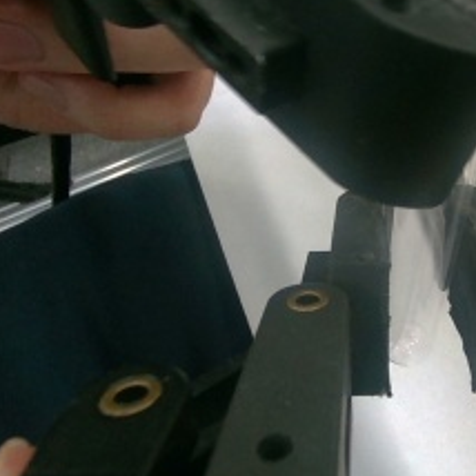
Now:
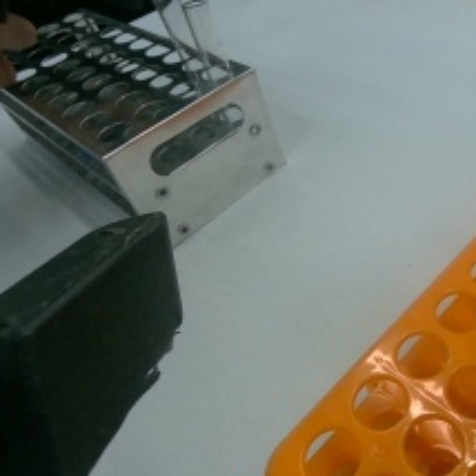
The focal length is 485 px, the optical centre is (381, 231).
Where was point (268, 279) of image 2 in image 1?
out of view
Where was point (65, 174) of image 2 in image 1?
hidden
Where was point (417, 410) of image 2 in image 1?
out of view
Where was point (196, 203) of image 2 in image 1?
out of view
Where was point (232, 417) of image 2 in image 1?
out of view
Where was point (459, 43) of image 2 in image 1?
out of view
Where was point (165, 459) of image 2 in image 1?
out of view
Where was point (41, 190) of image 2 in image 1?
hidden
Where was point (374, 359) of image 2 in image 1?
out of view
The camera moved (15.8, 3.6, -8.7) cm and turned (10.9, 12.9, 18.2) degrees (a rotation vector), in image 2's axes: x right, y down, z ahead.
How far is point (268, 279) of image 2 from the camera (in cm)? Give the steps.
In image 1: out of view, so can't triangulate
Depth by eye: about 27.0 cm
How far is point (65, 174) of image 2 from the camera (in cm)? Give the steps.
In image 1: hidden, so can't triangulate
Depth by eye: about 37.3 cm
